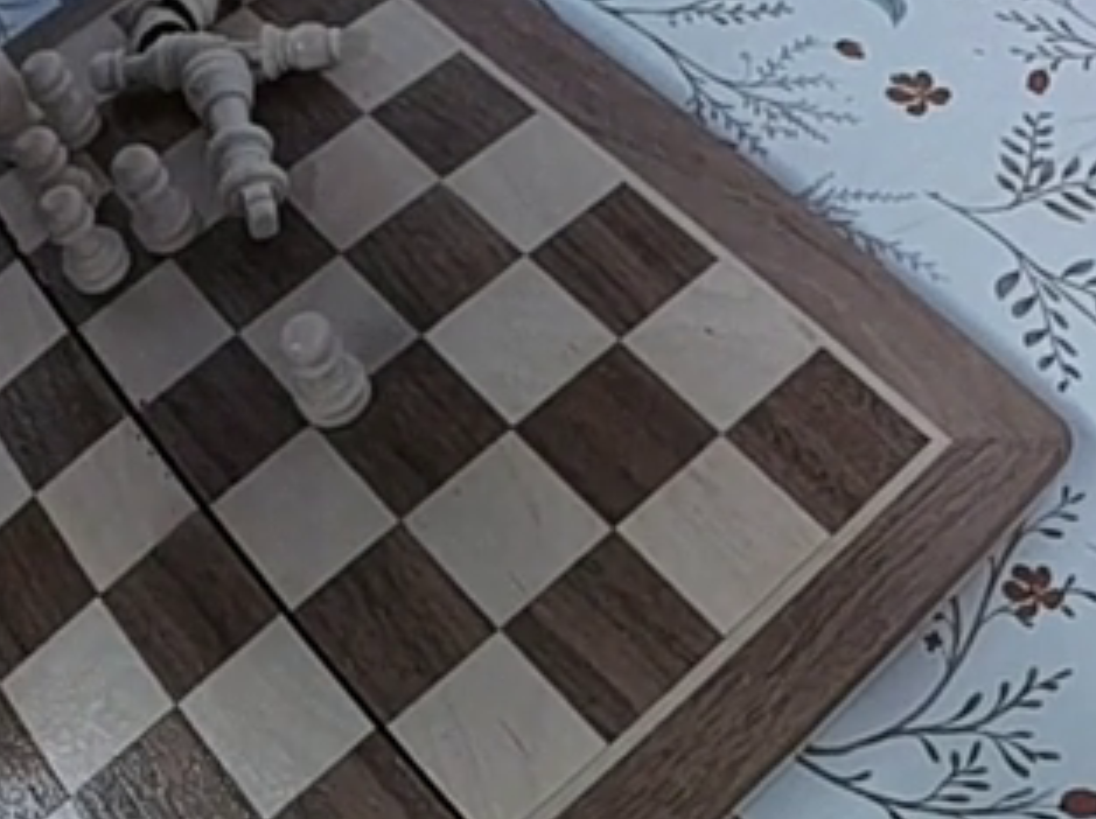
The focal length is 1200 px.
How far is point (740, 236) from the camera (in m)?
0.261
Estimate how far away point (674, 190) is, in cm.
26.7
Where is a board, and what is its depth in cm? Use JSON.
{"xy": [215, 708], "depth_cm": 21.8}
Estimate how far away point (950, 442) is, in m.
0.236
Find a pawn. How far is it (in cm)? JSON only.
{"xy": [323, 369], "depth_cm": 23.6}
